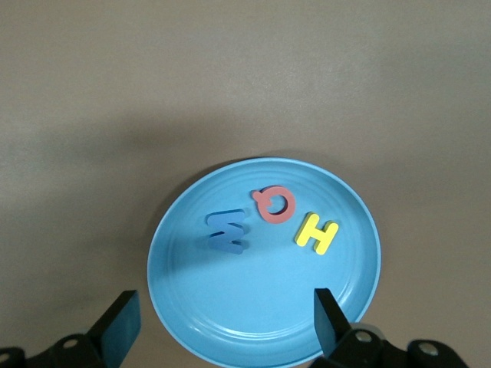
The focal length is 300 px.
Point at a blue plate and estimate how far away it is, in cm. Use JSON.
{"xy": [261, 307], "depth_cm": 27.4}
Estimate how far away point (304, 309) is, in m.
0.28
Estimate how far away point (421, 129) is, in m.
0.26
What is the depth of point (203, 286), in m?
0.27
